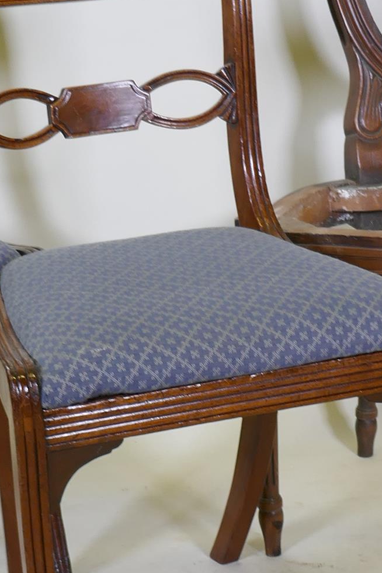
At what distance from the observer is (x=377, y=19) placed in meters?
2.36

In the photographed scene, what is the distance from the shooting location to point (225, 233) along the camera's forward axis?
1613 mm

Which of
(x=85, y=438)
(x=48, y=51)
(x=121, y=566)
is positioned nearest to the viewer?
(x=85, y=438)

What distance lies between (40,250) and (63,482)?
0.49 meters

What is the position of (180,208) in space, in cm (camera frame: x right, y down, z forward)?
(-2, -16, 243)

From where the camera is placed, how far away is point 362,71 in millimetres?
2086

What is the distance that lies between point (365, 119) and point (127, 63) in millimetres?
510

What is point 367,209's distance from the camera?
2.05 metres

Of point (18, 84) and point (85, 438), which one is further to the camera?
point (18, 84)

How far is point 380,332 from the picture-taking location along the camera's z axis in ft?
4.32

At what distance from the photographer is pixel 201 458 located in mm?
2295

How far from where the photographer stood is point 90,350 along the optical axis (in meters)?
1.23

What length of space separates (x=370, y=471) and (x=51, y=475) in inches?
42.2

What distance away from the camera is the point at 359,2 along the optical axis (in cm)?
207

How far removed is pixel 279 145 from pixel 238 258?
98 centimetres

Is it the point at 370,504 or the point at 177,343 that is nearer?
the point at 177,343

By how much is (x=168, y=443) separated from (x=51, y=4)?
855 mm

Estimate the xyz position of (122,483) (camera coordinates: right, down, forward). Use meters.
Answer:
(-0.12, 0.36, 2.19)

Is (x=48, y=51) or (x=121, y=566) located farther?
(x=48, y=51)

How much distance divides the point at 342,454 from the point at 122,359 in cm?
115

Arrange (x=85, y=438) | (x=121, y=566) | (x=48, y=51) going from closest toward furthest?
(x=85, y=438)
(x=121, y=566)
(x=48, y=51)

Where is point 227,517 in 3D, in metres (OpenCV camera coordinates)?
(0.06, 0.35, 1.83)

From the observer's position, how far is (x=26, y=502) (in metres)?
1.24
